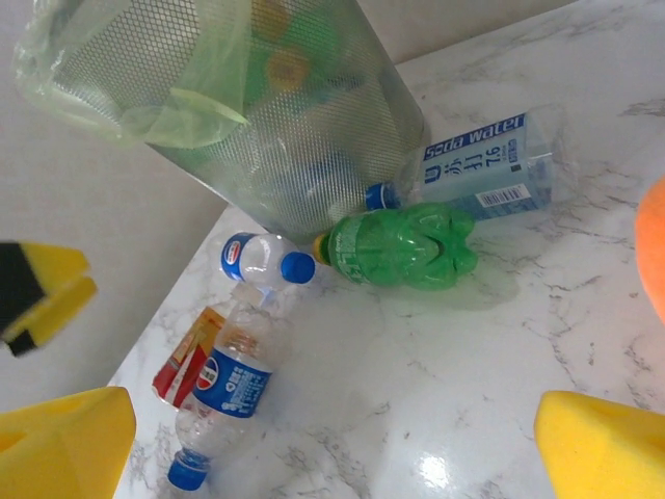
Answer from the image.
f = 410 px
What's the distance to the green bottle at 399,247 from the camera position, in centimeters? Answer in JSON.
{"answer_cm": 27.8}

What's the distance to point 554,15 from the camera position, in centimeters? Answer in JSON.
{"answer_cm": 40.8}

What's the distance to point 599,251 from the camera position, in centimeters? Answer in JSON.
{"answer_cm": 24.6}

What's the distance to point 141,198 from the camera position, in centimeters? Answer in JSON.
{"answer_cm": 66.5}

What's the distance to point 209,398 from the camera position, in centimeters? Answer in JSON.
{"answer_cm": 32.5}

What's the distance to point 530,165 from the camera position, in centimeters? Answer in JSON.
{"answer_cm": 25.4}

